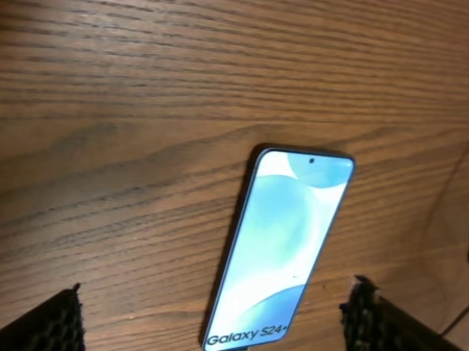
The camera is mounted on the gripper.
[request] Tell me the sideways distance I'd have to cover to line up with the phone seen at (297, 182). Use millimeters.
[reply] 57 mm right
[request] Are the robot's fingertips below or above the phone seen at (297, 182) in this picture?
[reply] below
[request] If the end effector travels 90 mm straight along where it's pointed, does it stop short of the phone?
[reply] yes
